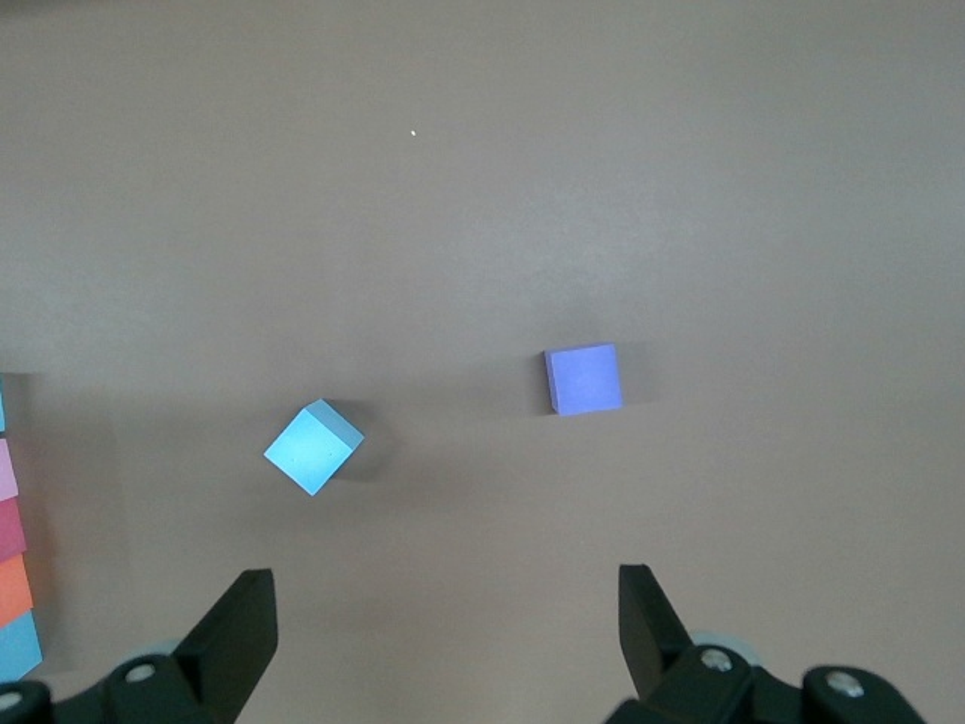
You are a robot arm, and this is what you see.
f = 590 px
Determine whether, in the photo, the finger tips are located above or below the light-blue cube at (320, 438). Below.
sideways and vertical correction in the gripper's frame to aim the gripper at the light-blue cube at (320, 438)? Left 13.9 centimeters and down 5.2 centimeters.
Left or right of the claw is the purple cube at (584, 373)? Right.
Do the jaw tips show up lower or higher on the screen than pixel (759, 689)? Higher.
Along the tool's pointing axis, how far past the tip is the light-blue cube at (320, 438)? 37.4 centimeters.
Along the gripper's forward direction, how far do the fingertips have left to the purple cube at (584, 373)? 37.3 centimeters.
